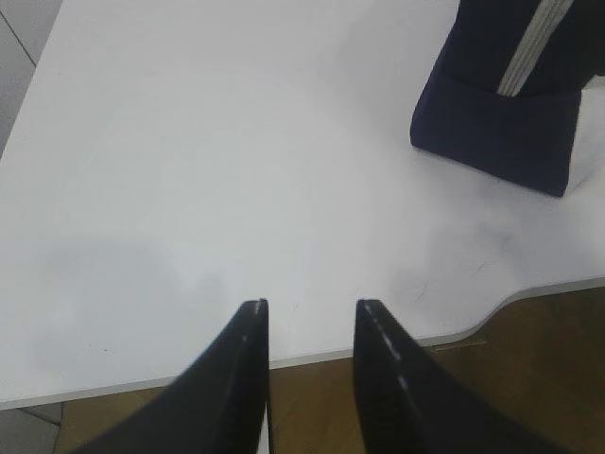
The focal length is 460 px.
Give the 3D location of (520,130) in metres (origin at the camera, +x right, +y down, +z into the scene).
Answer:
(0.173, -0.064, 0.373)

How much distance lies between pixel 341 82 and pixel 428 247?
222 millimetres

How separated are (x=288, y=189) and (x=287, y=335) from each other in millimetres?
138

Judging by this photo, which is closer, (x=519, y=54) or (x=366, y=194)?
(x=519, y=54)

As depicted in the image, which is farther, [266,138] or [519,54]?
[266,138]

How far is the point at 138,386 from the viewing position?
1.103ft

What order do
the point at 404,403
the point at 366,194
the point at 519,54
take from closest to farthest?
1. the point at 404,403
2. the point at 519,54
3. the point at 366,194

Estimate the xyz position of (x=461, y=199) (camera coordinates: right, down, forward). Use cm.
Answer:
(13.7, -1.1, 40.2)

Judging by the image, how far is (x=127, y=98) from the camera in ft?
1.72

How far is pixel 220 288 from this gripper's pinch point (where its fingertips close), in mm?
262

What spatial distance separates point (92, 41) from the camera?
598 mm

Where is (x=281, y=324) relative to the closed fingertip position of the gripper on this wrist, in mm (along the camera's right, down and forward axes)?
(-19, 50, 230)

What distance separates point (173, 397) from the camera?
7.5 cm

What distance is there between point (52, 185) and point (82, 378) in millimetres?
203

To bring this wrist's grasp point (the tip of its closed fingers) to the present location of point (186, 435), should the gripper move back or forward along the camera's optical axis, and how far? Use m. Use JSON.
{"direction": "back", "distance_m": 0.056}

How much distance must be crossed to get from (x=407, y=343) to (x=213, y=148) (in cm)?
39.9

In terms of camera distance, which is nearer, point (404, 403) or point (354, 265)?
point (404, 403)

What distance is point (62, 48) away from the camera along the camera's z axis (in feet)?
1.95

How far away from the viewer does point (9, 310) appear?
0.38 m

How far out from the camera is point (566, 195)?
0.40 metres

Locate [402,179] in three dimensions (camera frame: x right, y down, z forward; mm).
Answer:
(90, -29, 421)

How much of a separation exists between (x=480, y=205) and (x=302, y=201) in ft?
0.50

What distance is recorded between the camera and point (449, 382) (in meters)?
0.08

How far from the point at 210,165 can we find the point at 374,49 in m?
0.24

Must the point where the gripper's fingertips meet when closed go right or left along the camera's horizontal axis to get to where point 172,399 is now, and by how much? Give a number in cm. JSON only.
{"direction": "left", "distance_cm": 2.3}

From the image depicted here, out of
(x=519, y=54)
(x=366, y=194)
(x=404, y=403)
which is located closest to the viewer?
(x=404, y=403)

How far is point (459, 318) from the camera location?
34.1 centimetres
